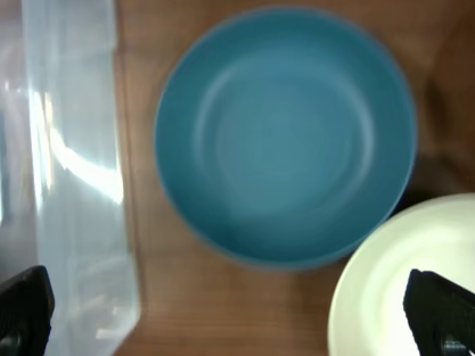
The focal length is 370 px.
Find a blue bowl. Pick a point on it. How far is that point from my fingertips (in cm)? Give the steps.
Where the fingertips would meet: at (237, 285), depth: about 9.5 cm
Blue bowl: at (285, 123), depth: about 33.1 cm
Ahead = object depth - fingertip depth = 33.1 - 9.5 = 23.6 cm
Right of the fingertips: about 4.2 cm
Down from the fingertips: about -5.9 cm
Total distance = sqrt(ahead^2 + right^2 + down^2) = sqrt(23.6^2 + 4.2^2 + (-5.9)^2) = 24.7 cm
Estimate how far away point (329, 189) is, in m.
0.320
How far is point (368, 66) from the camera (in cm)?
28.9
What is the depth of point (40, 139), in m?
0.236
